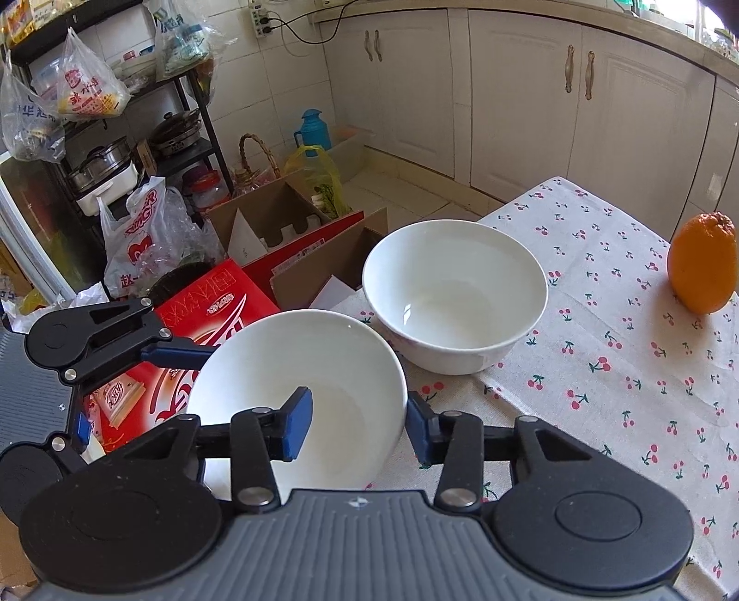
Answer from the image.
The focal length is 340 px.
Need the closer of point [561, 420] and point [419, 91] to the camera.
Answer: point [561, 420]
More than 7.1 cm between the camera and point [215, 366]?
Answer: yes
From where this photo was taken, how far away is point [522, 289], in cm? Digits only.
Answer: 19.8
depth check: point [545, 557] beyond point [220, 384]?
Answer: no
Distance of point [290, 544] from the lens, in cm? Digits only.
Answer: 4.4
